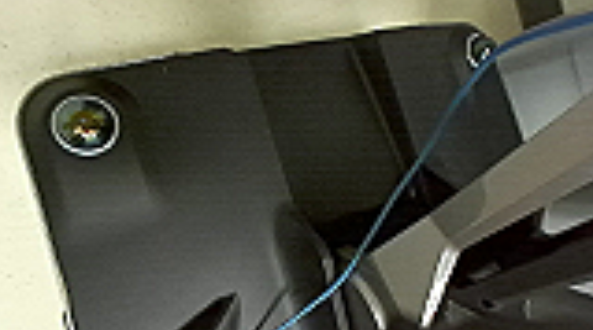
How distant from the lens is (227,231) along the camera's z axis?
0.34 m

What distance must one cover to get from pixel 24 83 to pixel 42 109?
1.042ft

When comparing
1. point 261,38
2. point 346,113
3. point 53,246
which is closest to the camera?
point 53,246

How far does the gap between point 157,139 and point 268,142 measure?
11.3 cm

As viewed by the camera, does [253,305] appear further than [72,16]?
No

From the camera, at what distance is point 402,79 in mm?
464

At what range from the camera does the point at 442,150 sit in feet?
1.54

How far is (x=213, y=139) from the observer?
34.8cm

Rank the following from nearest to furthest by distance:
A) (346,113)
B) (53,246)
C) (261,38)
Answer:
(53,246) → (346,113) → (261,38)

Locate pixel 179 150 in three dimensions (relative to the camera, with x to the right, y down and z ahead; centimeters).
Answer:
(-11.8, -1.5, 33.7)

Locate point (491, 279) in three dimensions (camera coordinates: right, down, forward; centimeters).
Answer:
(13.3, 7.9, 23.3)

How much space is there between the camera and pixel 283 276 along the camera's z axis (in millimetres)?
344

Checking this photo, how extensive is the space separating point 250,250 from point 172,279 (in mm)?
79

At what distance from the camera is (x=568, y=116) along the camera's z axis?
187 mm

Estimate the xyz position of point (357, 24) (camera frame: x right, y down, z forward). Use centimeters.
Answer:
(14.3, -33.1, 79.2)

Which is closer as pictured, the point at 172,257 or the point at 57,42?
the point at 172,257

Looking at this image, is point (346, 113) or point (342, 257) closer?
point (342, 257)

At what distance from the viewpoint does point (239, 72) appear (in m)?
0.37

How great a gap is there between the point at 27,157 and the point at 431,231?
0.34m

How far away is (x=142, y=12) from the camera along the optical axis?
23.67 inches

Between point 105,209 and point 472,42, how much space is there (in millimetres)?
542

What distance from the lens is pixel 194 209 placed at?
0.33m

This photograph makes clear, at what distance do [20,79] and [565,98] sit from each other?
89.9 cm
